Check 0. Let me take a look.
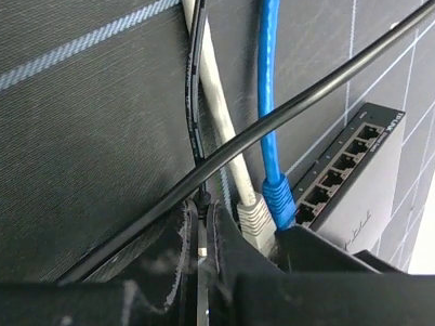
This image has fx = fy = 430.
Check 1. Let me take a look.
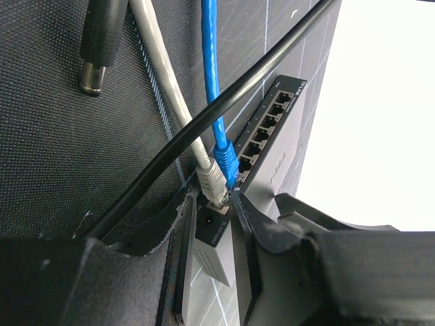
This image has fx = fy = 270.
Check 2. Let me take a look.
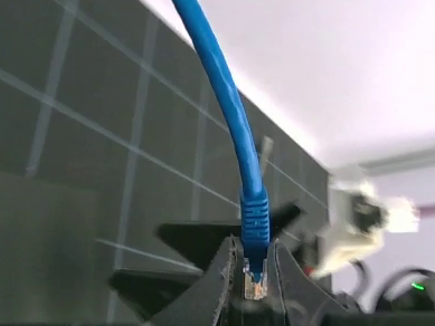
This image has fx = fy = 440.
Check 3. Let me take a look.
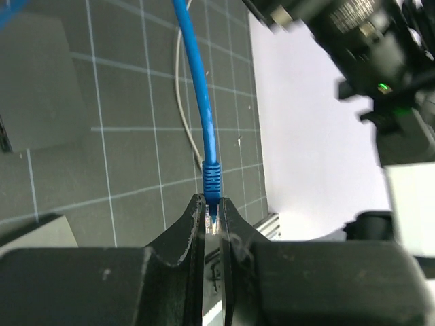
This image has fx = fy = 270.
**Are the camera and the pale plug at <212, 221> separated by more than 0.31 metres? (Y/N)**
N

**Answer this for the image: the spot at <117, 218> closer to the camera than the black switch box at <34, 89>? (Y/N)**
N

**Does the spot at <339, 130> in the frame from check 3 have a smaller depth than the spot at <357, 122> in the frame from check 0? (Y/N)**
N

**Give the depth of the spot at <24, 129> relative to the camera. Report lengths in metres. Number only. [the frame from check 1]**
0.064

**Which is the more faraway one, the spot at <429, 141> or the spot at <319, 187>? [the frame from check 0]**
spot at <429, 141>

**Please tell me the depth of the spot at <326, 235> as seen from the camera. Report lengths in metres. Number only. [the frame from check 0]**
0.213

